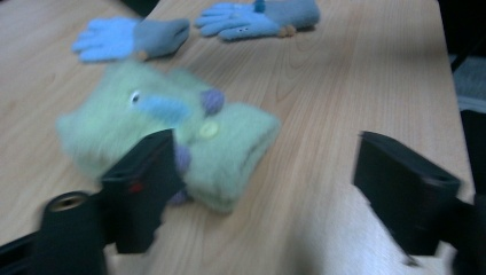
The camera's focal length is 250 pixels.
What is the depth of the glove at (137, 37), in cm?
28.6
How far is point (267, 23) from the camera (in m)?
0.26
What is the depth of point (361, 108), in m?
0.19
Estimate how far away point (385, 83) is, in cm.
20.5
